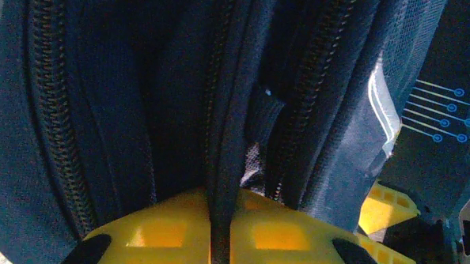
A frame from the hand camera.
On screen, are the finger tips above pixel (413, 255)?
Yes.
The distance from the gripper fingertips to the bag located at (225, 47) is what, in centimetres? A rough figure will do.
About 5 centimetres.
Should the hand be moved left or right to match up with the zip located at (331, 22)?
Looks like right.
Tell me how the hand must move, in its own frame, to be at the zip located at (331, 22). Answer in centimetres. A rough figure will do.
Move 3 centimetres right, 5 centimetres up and 1 centimetre forward.
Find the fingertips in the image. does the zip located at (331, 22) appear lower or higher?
The zip located at (331, 22) is higher in the image.
